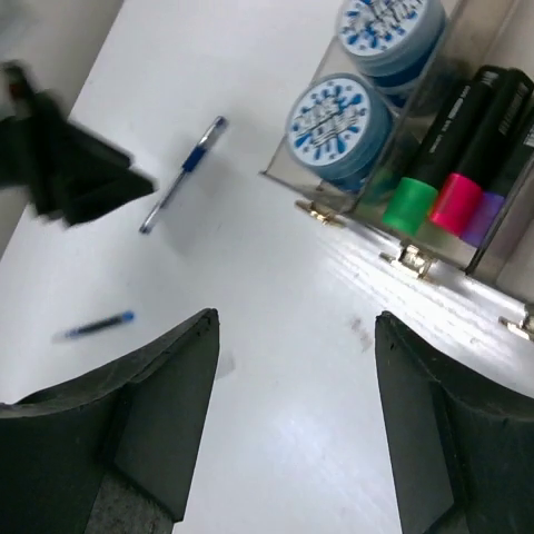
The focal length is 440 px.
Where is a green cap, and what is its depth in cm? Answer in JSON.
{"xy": [415, 197], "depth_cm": 27.0}
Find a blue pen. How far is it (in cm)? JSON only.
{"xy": [217, 128], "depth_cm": 43.6}
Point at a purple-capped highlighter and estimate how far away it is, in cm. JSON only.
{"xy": [521, 144], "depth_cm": 26.1}
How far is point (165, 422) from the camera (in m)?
0.097
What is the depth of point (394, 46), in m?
0.256
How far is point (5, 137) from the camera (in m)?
0.296
